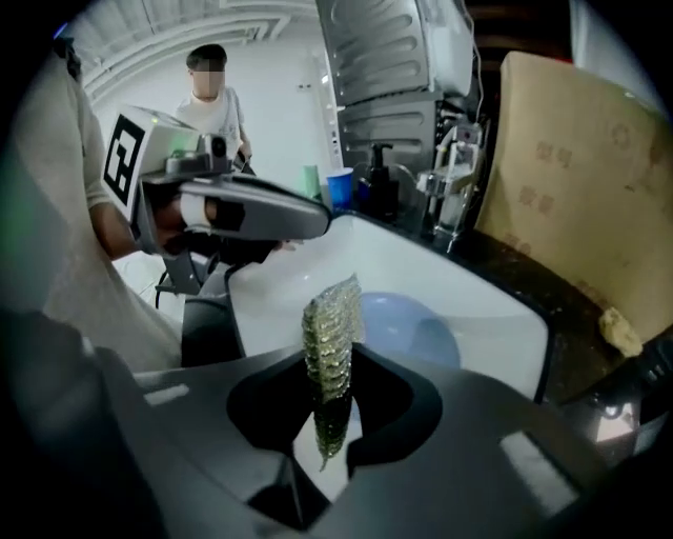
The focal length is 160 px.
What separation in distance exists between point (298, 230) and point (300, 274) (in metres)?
0.24

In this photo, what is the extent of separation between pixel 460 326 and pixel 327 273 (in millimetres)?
288

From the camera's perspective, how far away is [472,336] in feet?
0.69

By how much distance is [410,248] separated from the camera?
0.28 meters

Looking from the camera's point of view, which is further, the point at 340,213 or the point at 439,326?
the point at 340,213

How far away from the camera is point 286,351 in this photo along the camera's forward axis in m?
0.08

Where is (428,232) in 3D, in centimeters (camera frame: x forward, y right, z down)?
(26.3, 16.0, -6.2)

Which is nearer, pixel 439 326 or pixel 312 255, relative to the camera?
pixel 439 326

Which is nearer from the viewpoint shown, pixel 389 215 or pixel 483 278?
pixel 483 278

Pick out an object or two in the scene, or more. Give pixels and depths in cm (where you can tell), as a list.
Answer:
- person (210, 94)
- plate (411, 325): 28.7 cm
- scrubber (331, 333)

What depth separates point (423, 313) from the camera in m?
0.29

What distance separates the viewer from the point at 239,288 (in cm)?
28.1

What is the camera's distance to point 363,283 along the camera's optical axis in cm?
37.2

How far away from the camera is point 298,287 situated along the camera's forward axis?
0.32 meters

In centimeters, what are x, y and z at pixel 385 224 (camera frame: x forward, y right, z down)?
(30.4, 9.0, -8.3)

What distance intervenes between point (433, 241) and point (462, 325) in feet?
0.53

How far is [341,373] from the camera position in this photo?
76mm

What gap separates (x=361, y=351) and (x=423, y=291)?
0.26 meters
